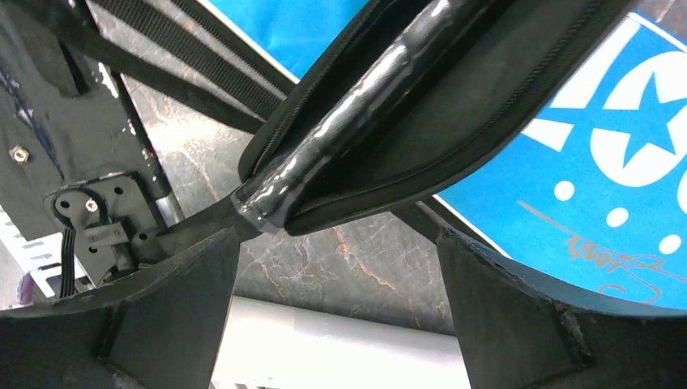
Q1. How far from the camera would you say the black strap near (218, 76) is (millimetres)? Tell me briefly.
A1. Approximately 237 millimeters.

Q2. gripper has to go right for the black cover near (468, 107)? Return a boolean.
A2. true

Q3. How far do the fingertips need to slide left or right to match up with the black strap near (218, 76) (millimetres)? Tell me briefly.
A3. Should be 82 millimeters left.

Q4. What's the remaining forward stroke to the black cover near (468, 107) (millimetres)? Tell me briefly.
A4. About 36 millimeters, forward only.

